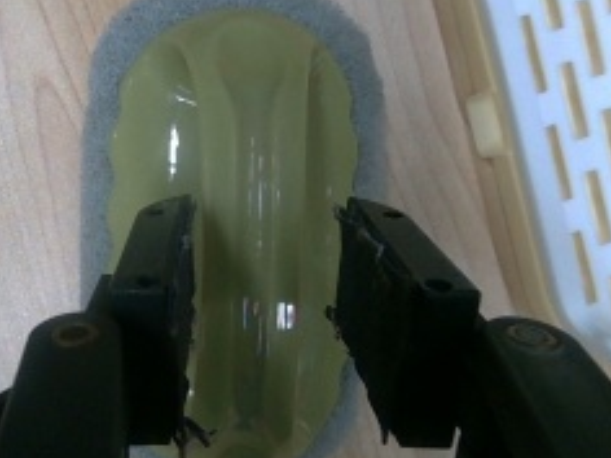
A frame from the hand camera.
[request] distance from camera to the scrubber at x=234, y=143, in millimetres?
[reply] 119 millimetres
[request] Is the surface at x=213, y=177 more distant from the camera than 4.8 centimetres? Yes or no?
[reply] Yes
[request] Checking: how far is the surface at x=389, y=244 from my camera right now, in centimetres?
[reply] 8.9 centimetres
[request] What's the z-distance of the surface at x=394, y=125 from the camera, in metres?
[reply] 0.177 metres
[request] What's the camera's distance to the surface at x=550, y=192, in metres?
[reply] 0.174 metres
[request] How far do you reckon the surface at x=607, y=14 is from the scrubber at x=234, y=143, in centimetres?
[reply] 12.2 centimetres
